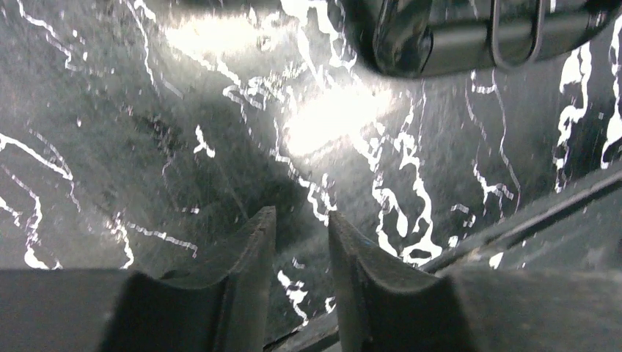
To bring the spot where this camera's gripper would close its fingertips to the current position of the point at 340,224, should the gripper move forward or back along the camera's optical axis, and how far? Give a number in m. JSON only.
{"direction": "back", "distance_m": 0.027}

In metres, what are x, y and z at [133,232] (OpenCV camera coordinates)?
(-0.088, 0.028, 0.162)

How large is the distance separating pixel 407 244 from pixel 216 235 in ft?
0.39

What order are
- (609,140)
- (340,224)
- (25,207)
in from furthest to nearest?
(609,140) → (25,207) → (340,224)

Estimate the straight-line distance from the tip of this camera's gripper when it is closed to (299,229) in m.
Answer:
0.04

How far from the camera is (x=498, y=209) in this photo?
0.694ft

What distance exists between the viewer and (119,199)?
0.511 feet

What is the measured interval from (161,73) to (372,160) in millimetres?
117

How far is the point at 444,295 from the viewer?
3.2cm

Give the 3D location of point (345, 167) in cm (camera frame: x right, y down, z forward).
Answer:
(2.3, -0.6, 17.8)

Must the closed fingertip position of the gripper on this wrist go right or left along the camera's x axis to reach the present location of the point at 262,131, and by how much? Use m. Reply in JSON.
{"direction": "left", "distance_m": 0.020}

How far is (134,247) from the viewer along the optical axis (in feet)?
0.54

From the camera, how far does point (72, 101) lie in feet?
0.46

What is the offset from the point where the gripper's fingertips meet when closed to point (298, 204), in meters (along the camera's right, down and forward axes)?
(-0.001, -0.003, 0.029)

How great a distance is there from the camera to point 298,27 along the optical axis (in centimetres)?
15.1

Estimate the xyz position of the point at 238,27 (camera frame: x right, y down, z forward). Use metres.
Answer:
(-0.031, -0.070, 0.145)

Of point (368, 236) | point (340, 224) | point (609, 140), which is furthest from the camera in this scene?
point (609, 140)

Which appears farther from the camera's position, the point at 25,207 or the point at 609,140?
the point at 609,140

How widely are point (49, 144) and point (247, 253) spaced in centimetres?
11.8

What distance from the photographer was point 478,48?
151 mm

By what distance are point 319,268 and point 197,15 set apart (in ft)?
0.49

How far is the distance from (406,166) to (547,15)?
101 mm

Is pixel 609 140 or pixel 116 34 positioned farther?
pixel 609 140

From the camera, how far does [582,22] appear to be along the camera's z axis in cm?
15.9

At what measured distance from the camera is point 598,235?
24.5 centimetres

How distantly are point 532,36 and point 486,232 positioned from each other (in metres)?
0.12

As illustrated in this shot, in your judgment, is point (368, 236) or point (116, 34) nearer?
point (116, 34)
